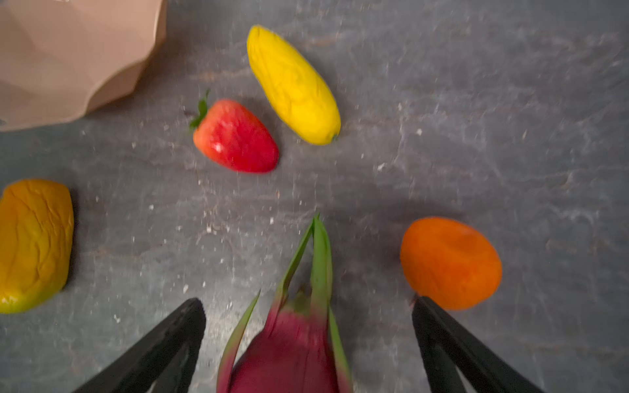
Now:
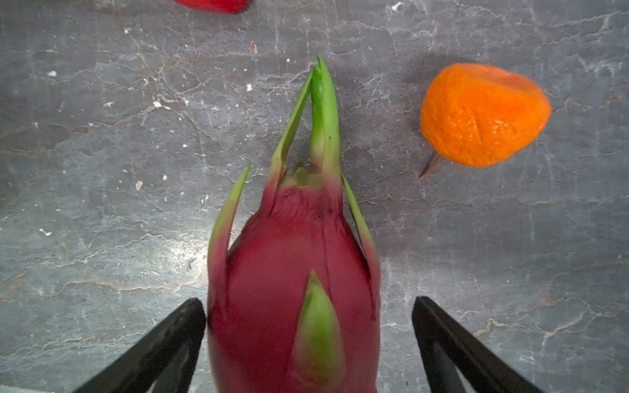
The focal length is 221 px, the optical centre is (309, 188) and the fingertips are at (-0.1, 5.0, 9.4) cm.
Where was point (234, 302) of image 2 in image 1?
out of view
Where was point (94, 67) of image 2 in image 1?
[176, 203]
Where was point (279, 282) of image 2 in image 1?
out of view
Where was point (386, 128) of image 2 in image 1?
[377, 258]
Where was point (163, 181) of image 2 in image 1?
[202, 287]
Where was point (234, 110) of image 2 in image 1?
[259, 237]
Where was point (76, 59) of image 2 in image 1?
[167, 198]
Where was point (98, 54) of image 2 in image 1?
[180, 195]
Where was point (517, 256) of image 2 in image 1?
out of view
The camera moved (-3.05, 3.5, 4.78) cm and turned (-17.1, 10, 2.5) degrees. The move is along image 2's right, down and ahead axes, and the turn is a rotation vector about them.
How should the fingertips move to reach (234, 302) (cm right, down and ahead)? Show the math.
Match in image 1: out of view, so can't triangulate
Estimated depth ≈ 8.6 cm
Right of the camera ≈ -2.9 cm
Down from the camera ≈ 4.2 cm
From the fingertips = (right, down, depth) − fingertips = (-2.9, 4.2, 8.6) − (-0.1, 5.0, 9.4) = (-2.8, -0.8, -0.8) cm
Between the fingers? maybe
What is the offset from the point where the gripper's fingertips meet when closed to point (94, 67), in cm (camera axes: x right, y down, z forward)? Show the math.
Match in image 1: (176, 203)
Lens distortion: small, but non-square pixels can throw off triangulation
Estimated depth ≈ 14.9 cm
Right of the camera ≈ -14.6 cm
Down from the camera ≈ -7.7 cm
From the fingertips = (right, down, depth) − fingertips = (-14.6, -7.7, 14.9) − (-0.1, 5.0, 9.4) = (-14.5, -12.7, 5.5) cm
Between the fingers? no
